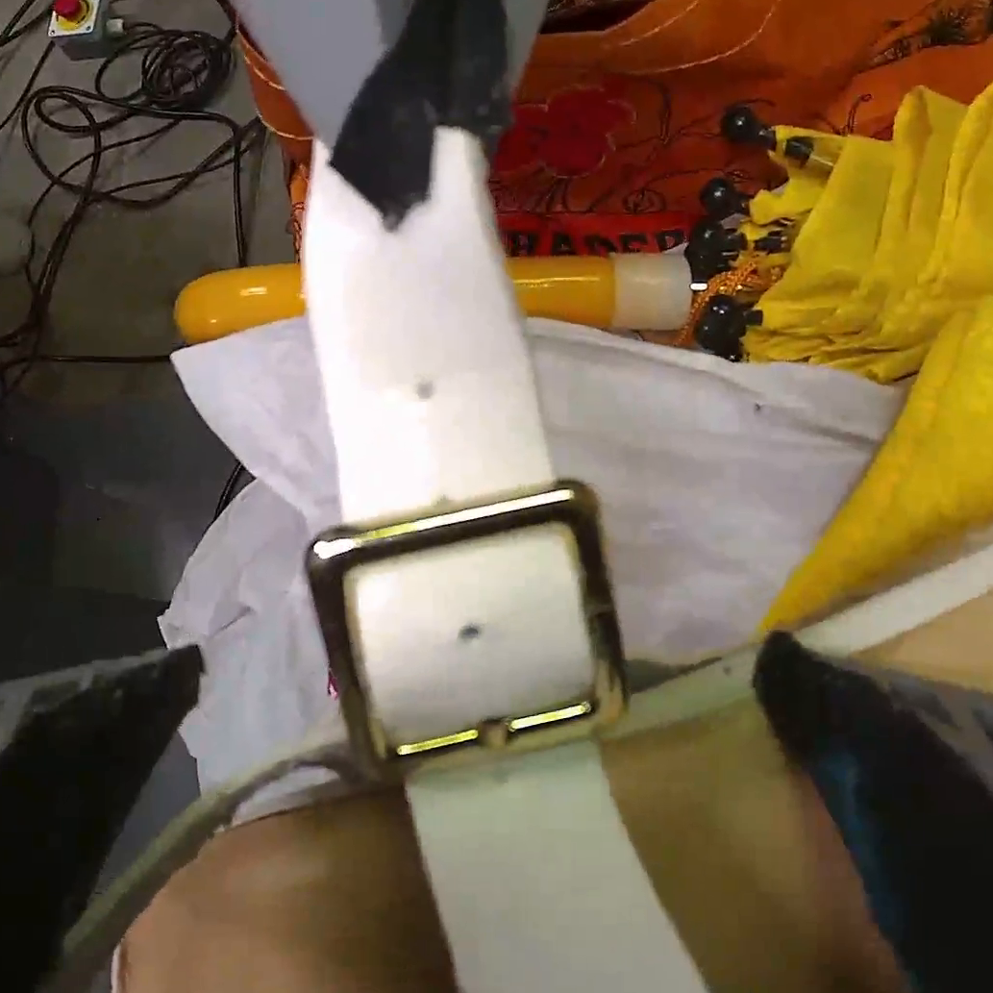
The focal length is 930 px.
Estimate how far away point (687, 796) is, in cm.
11.2
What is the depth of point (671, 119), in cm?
21.1
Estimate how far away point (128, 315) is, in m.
1.208
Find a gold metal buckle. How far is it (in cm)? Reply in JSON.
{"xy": [566, 502], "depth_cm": 9.2}
